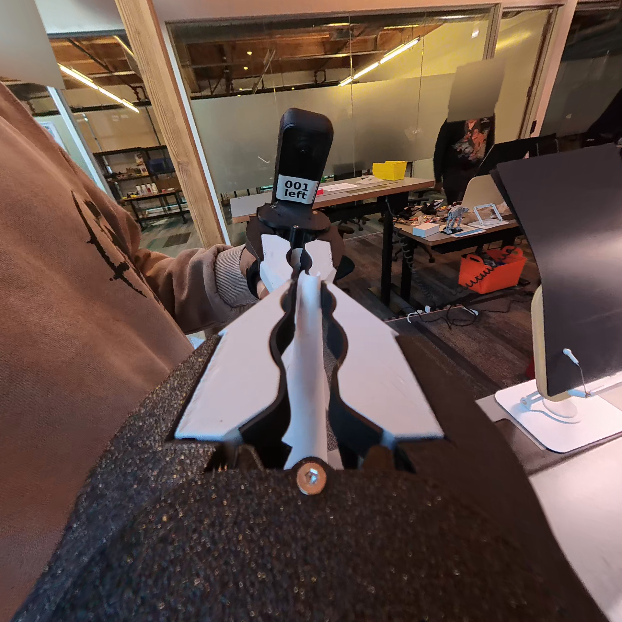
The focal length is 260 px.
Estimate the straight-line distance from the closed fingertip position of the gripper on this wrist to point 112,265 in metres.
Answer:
0.202

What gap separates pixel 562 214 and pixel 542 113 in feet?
16.951

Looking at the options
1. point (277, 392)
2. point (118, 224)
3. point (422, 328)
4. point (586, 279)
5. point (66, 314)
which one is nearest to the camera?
point (277, 392)

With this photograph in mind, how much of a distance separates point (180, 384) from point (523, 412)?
0.812m

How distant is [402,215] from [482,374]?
140.0 centimetres

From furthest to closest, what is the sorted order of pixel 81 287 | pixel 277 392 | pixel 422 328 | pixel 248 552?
pixel 422 328, pixel 81 287, pixel 277 392, pixel 248 552

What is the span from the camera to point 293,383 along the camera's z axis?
0.144 m

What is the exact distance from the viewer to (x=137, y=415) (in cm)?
6.8

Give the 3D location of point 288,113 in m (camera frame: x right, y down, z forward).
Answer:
(-0.018, -0.156, 0.206)

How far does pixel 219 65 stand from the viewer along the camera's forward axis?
2800 mm

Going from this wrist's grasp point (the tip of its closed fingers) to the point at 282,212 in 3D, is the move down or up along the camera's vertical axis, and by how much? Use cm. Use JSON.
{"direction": "up", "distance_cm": 8.3}

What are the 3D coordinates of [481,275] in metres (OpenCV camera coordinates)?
(1.346, -0.277, 2.060)

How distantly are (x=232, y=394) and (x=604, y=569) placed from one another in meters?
0.694

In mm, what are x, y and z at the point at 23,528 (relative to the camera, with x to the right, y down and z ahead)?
(-131, 99, 119)

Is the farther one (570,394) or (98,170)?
(98,170)

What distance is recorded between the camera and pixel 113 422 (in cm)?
17.3

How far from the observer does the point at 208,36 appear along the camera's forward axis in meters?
2.628

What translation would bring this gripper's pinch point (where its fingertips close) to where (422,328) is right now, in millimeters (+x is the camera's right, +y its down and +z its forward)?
(862, 148, 1864)

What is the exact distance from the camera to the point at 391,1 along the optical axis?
2.771 m

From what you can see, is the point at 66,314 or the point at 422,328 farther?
the point at 422,328

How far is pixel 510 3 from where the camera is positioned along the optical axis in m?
3.065

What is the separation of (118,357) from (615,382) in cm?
77.9

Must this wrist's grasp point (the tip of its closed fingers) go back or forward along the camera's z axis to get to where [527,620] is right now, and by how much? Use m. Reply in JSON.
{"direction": "back", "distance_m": 0.116}

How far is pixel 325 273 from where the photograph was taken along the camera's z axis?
0.210m

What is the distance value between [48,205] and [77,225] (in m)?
0.023

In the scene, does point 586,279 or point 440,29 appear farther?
point 440,29

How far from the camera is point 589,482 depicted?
0.501 m
